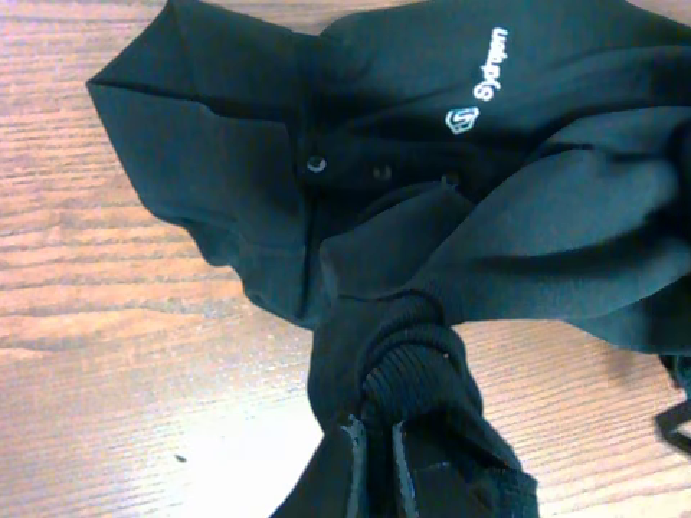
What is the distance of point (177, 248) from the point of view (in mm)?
284

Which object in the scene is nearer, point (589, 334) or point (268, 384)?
point (268, 384)

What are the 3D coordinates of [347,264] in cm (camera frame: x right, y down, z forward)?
(0.1, 0.2, 22.6)

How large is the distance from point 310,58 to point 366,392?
23.7 cm

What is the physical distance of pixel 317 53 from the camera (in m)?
0.28

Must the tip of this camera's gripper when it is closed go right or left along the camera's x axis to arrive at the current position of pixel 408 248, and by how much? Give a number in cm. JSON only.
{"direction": "right", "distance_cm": 2.6}

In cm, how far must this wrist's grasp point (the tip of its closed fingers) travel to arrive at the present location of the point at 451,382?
1.8

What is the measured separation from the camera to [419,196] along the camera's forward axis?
258 millimetres

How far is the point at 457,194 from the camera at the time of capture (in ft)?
0.86

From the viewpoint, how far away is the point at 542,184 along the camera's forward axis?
25.2 centimetres

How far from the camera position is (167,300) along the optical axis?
28.0 cm

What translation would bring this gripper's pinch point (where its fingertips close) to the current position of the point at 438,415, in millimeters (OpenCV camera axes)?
(13, -1, 1)

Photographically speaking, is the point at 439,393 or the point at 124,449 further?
the point at 124,449

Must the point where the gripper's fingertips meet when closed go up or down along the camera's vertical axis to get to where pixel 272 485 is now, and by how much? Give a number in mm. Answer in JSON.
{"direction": "down", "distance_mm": 97}

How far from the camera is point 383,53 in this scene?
0.925 feet

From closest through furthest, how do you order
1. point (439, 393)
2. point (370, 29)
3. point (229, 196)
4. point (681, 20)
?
1. point (439, 393)
2. point (229, 196)
3. point (370, 29)
4. point (681, 20)

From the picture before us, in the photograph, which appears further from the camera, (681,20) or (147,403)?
(681,20)

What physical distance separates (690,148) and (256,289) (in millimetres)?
277

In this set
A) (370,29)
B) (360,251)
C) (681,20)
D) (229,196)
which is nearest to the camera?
(360,251)

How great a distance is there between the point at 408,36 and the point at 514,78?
0.243ft

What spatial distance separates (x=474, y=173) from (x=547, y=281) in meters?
0.09

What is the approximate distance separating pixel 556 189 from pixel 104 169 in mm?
262

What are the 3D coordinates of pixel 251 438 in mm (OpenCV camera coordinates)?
(-54, 104, 274)

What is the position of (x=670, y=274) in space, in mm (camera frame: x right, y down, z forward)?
(196, 9, 267)

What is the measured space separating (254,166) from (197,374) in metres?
0.12

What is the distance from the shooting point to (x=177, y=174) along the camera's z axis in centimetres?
26.6

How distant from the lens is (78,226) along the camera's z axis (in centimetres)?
28.0
